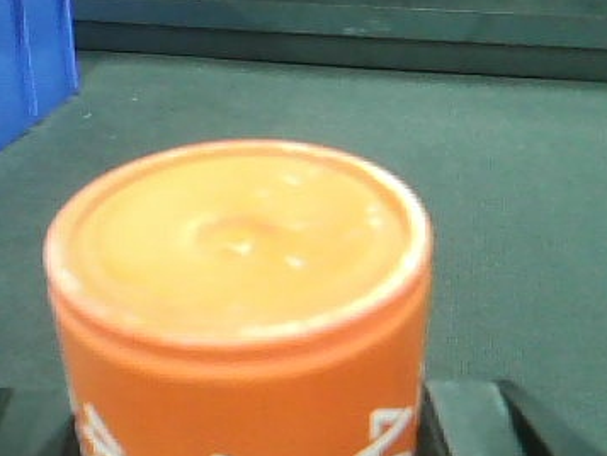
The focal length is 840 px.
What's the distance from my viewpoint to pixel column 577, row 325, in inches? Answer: About 23.4 in
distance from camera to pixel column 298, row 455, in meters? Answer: About 0.088 m
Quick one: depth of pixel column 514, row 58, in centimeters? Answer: About 103.1 cm
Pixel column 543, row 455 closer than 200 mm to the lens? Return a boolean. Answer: True
